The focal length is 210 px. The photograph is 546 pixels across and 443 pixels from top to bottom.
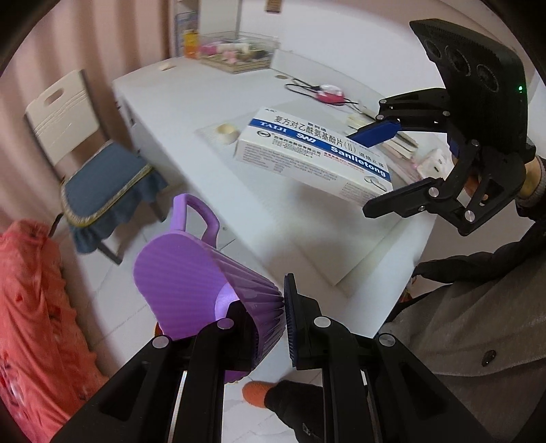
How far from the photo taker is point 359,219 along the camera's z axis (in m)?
0.339

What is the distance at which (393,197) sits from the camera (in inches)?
4.76

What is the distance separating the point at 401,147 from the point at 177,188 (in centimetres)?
120.5

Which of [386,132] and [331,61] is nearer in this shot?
[386,132]

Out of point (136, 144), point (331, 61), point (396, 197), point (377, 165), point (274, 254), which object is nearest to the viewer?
point (396, 197)

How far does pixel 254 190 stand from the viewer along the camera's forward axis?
341 millimetres

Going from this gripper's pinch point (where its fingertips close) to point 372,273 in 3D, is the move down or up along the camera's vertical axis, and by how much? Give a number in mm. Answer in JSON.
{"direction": "down", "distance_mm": 25}

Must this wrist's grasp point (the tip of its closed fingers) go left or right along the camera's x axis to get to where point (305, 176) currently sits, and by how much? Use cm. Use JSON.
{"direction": "right", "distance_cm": 2.3}

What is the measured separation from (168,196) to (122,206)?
45.0 cm

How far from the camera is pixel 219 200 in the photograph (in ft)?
1.063

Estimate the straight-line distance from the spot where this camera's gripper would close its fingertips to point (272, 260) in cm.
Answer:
15.7

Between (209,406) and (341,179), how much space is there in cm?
13.4

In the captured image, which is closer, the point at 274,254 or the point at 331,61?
the point at 274,254

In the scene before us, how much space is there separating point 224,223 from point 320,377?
0.901 meters

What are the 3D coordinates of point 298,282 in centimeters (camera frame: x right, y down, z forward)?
(3.7, 6.4, 27.7)

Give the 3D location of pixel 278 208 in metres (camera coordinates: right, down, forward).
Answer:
(0.012, -0.042, 0.329)

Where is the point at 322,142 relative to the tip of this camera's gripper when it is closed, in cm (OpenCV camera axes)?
(3.7, -9.9, 0.5)

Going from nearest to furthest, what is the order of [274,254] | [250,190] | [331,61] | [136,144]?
1. [274,254]
2. [250,190]
3. [331,61]
4. [136,144]

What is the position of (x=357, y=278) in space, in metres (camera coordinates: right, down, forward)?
(0.129, 0.065, 0.290)

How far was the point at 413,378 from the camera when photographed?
45 millimetres

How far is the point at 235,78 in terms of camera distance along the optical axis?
58.6 centimetres

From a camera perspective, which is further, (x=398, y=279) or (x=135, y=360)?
(x=398, y=279)

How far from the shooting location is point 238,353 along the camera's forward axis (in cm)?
6.8

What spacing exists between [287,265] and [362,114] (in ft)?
1.682

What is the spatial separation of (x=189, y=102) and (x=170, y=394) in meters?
0.636

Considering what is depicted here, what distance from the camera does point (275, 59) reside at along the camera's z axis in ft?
2.083

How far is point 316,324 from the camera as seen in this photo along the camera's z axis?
0.254 feet
